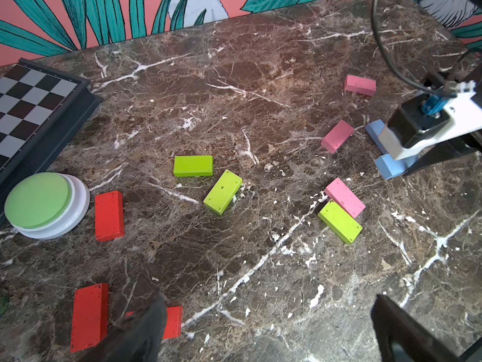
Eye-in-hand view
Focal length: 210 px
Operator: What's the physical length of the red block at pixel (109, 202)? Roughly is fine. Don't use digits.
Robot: Sixty-two millimetres
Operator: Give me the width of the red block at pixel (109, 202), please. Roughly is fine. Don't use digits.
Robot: Thirty-five millimetres
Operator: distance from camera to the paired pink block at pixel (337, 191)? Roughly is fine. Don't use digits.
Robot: Three hundred thirty-six millimetres
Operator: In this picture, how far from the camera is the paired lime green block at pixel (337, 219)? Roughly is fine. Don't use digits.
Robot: Three hundred seventeen millimetres
